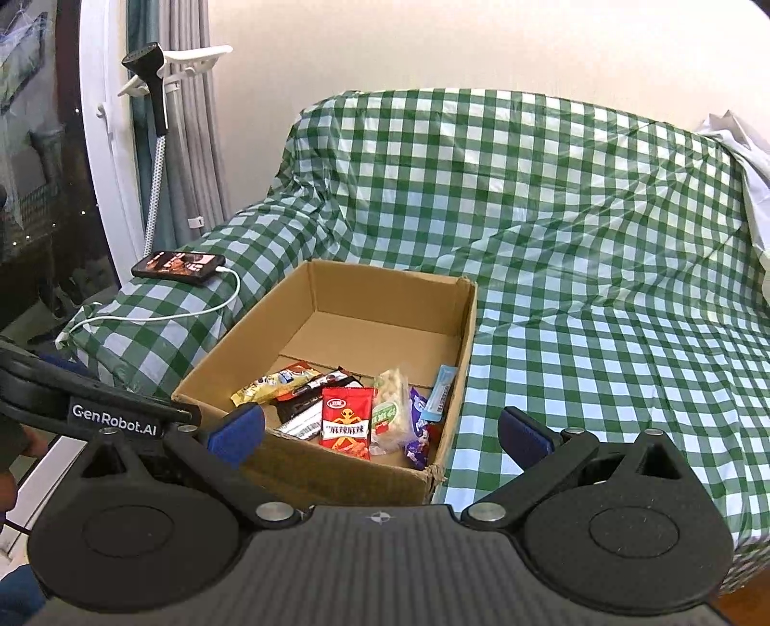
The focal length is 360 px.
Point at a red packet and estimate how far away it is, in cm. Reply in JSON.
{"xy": [346, 411], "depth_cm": 41.9}
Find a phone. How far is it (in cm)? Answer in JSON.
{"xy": [193, 268], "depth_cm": 48.7}
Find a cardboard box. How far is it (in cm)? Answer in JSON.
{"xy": [367, 320], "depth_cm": 61.4}
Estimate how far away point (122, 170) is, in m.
0.870
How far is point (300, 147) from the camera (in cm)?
81.2
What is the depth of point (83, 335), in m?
0.346
